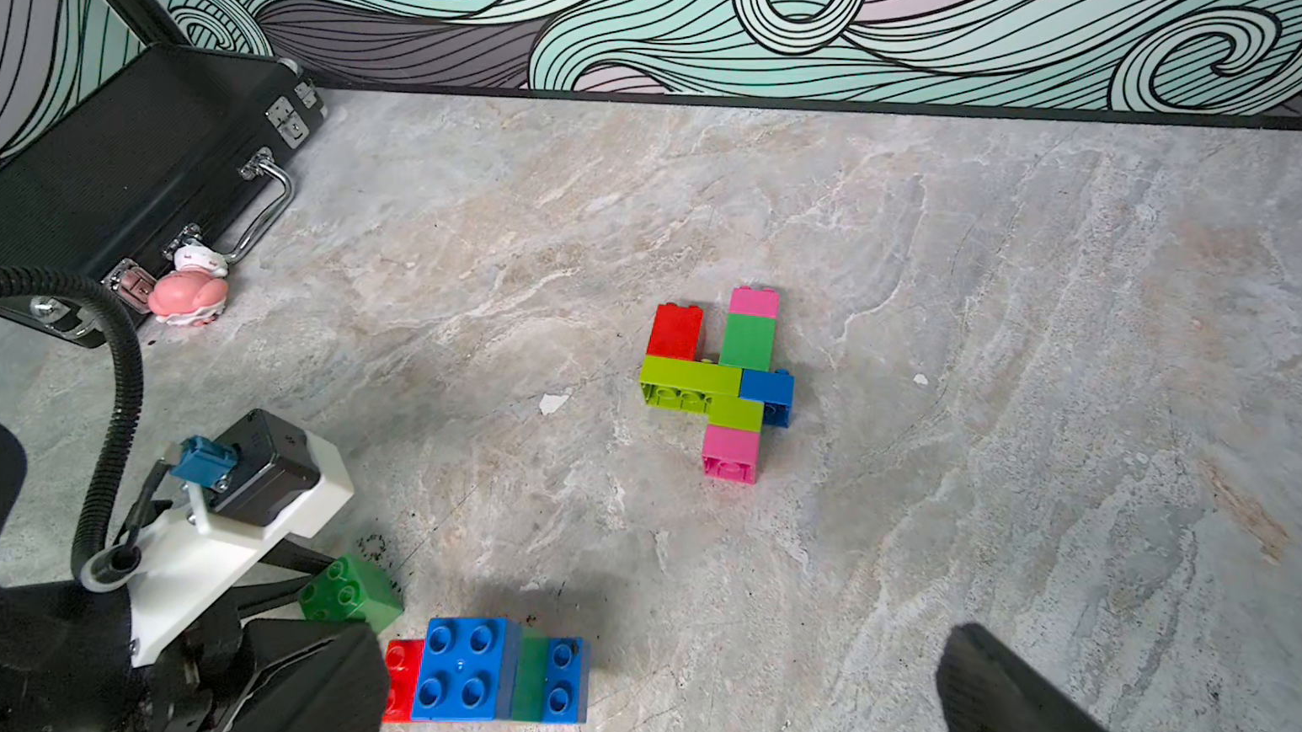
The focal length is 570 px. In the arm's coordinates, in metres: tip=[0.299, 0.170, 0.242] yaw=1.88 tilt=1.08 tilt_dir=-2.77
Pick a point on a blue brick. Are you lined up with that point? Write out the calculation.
Blue brick: pixel (468, 660)
Spot straight below the gripper: (704, 730)
Gap right in the image ≈ -0.083 m
Gap up in the image ≈ 0.015 m
Image right, in the arm's axes = (cos(yaw), sin(yaw)) = (cos(1.88), sin(1.88)) = (-0.304, 0.953)
Image up, in the arm's axes = (-sin(yaw), cos(yaw)) = (-0.953, -0.304)
Move = gap right × image right + gap up × image up = -0.083 × (-0.304, 0.953) + 0.015 × (-0.953, -0.304) = (0.011, -0.084) m
New position = tip + move = (0.299, 0.170) + (0.011, -0.084) = (0.310, 0.086) m
Length of the move = √(0.011² + (-0.084)²) = 0.085 m
Lined up (within 0.02 m)? 0.085 ≥ 0.02, so no
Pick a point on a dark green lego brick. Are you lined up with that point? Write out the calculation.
Dark green lego brick: pixel (350, 590)
Spot straight below the gripper: (704, 730)
Gap right in the image ≈ -0.194 m
Gap up in the image ≈ 0.059 m
Image right, in the arm's axes = (cos(yaw), sin(yaw)) = (cos(1.88), sin(1.88)) = (-0.304, 0.953)
Image up, in the arm's axes = (-sin(yaw), cos(yaw)) = (-0.953, -0.304)
Move = gap right × image right + gap up × image up = -0.194 × (-0.304, 0.953) + 0.059 × (-0.953, -0.304) = (0.003, -0.203) m
New position = tip + move = (0.299, 0.170) + (0.003, -0.203) = (0.302, -0.033) m
Length of the move = √(0.003² + (-0.203)²) = 0.203 m
Lined up (within 0.02 m)? 0.203 ≥ 0.02, so no
